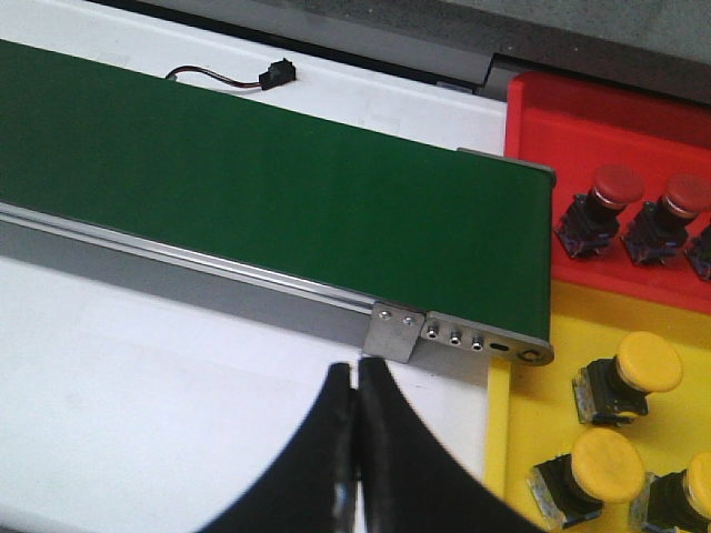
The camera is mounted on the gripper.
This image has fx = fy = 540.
The range from the camera to the long green conveyor belt at pixel (257, 200) is 37.9 cm.
The camera's distance to the red tray at pixel (578, 123) comes out to 56.1 cm.
The camera is separated from point (554, 486) by 32.6 cm.
From the viewpoint of this photo, the silver aluminium side rail at pixel (179, 260) is 35.6 cm away.
